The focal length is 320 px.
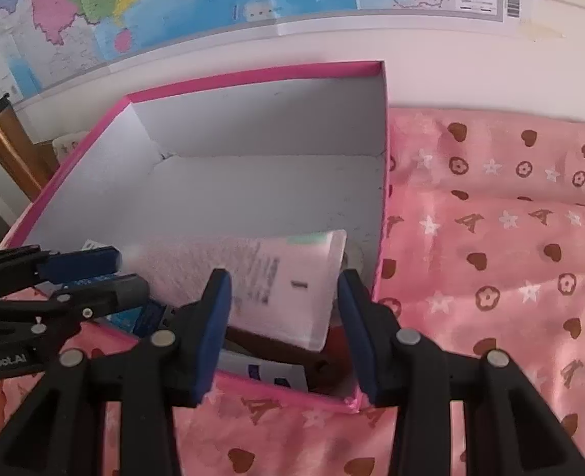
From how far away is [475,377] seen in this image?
0.067m

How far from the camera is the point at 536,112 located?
0.744ft

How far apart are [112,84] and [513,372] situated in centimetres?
47.8

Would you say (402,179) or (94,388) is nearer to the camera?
(94,388)

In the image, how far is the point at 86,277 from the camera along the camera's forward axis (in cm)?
17.5

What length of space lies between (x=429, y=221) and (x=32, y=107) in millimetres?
690

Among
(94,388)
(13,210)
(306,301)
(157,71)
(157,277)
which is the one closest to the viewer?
(94,388)

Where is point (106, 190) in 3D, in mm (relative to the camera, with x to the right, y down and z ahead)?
(-208, -48, 305)

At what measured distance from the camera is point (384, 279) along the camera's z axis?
23.4cm

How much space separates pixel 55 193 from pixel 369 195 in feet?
0.988

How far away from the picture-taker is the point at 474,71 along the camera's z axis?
0.735ft

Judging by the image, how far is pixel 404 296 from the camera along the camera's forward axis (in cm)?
21.9

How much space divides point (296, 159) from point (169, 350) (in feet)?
0.912

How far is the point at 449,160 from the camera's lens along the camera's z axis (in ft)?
0.892

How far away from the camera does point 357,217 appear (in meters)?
0.265

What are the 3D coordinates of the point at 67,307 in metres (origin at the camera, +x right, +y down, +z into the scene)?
(-0.102, 0.036, 0.115)

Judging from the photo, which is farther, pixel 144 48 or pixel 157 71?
pixel 157 71

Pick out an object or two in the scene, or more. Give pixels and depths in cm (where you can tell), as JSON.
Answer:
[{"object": "brass-coloured cylinder", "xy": [8, 145]}, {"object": "pink patterned blanket", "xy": [525, 288], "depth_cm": 19.2}]
